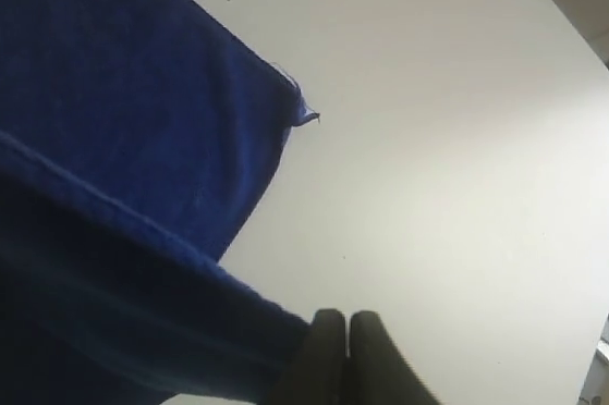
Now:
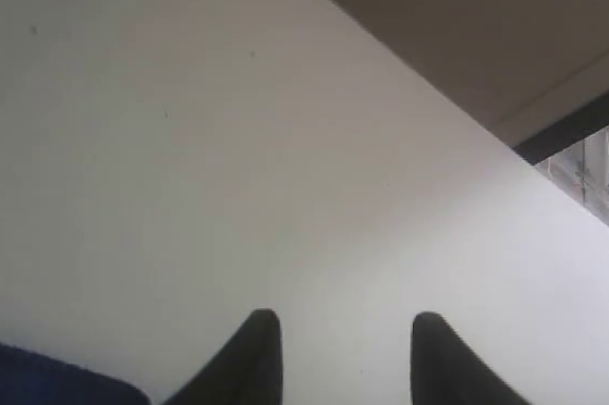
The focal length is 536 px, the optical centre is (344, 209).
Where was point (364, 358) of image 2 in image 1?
[424, 112]
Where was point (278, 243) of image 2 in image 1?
[388, 31]
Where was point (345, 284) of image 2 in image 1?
[422, 68]
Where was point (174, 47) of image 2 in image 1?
out of view
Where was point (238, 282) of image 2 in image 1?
[362, 45]
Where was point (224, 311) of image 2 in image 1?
[353, 58]
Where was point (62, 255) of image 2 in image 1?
[280, 1]
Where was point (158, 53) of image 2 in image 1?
out of view
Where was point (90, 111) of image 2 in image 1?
out of view
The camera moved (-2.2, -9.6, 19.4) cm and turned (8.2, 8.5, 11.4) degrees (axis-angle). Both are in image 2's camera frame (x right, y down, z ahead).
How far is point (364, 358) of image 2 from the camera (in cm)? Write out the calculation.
Same point in image 1: (424, 112)
Lens distortion: small
Corrected for the turn = (424, 112) rotated by (-8.2, -8.5, -11.4) degrees = (331, 184)
Parallax in y = 184 - 358 = -174 px
Pixels from centre = 184 - 209 = -25 px
Depth = (focal length * move down - pixels from centre * move ahead) / parallax = (536 * (-9.6) - (-25) * 19.4) / (-174) = (-5145.6 - (-485)) / (-174) = -4660.6 / (-174) = 26.8 cm
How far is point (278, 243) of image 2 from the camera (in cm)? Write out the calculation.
Same point in image 1: (388, 31)
Lens distortion: small
Corrected for the turn = (388, 31) rotated by (-8.2, -8.5, -11.4) degrees = (281, 115)
Parallax in y = 115 - 243 = -128 px
Pixels from centre = 115 - 209 = -94 px
Depth = (focal length * move down - pixels from centre * move ahead) / parallax = (536 * (-9.6) - (-94) * 19.4) / (-128) = (-5145.6 - (-1823.6)) / (-128) = -3322 / (-128) = 26.0 cm
